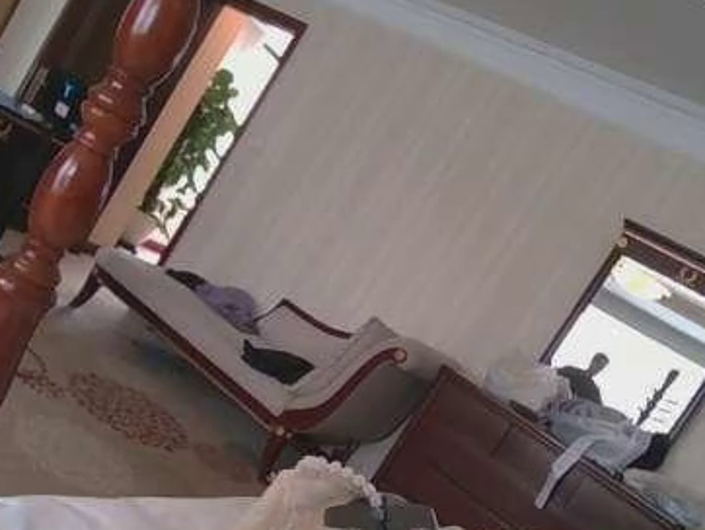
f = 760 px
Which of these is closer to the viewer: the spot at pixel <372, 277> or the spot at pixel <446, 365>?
The spot at pixel <446, 365>.

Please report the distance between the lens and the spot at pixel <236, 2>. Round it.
About 5.2 metres.

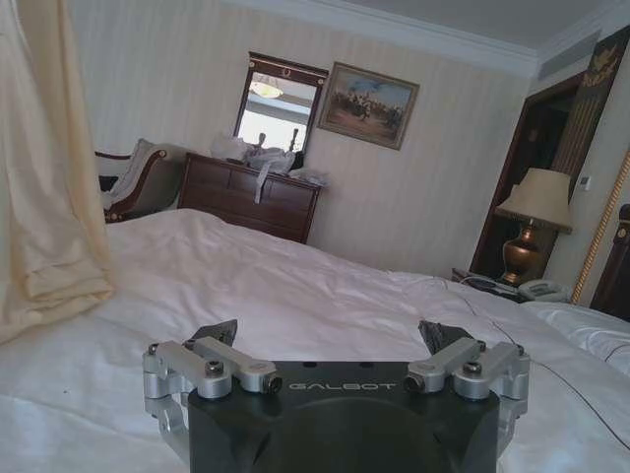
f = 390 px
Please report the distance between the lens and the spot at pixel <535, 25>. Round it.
About 3.0 metres.

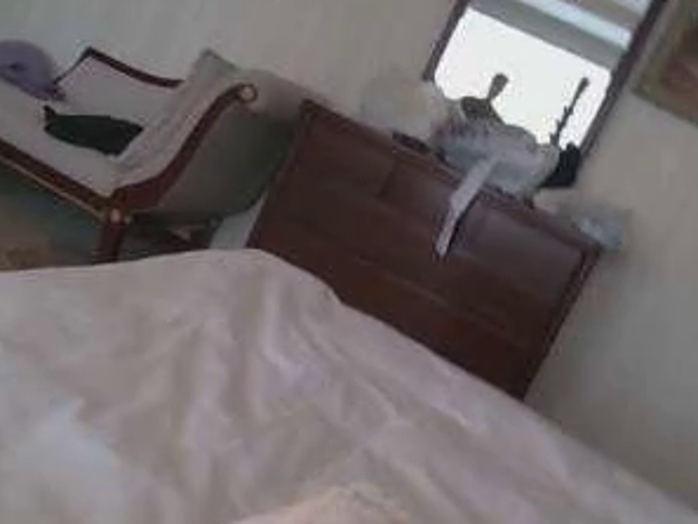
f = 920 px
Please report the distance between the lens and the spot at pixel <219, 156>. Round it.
About 3.4 metres.

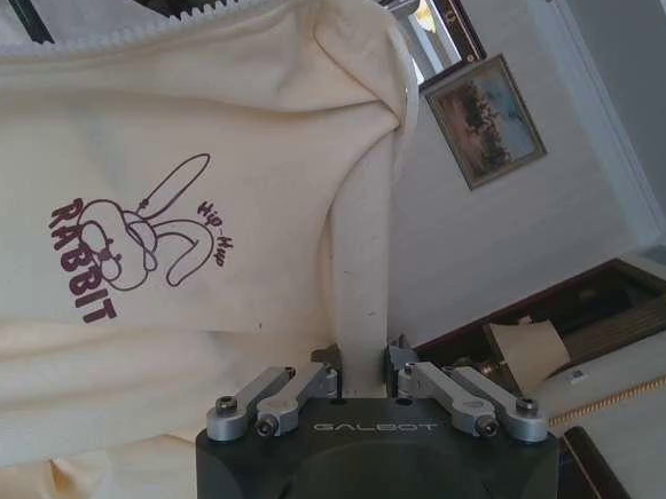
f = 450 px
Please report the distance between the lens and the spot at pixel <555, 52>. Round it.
About 3.2 metres.

